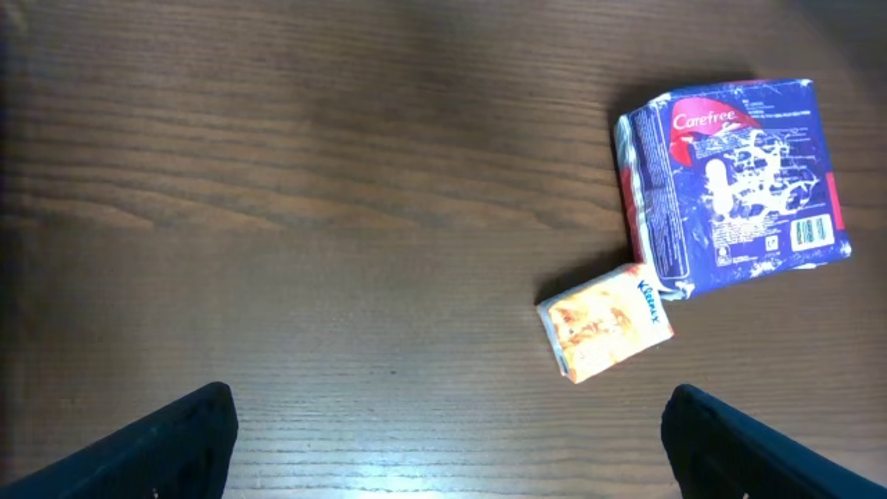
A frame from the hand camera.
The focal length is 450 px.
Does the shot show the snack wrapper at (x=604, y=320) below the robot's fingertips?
No.
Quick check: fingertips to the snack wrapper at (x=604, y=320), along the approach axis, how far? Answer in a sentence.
I'd say 16.5 cm.
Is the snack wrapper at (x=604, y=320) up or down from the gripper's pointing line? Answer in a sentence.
Move the gripper down.
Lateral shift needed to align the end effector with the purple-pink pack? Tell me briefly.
Something like 16.9 cm right.
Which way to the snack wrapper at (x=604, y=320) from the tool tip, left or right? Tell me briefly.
Going by the photo, right.
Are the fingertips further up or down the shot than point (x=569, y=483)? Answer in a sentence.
In the shot, the fingertips appear further up.
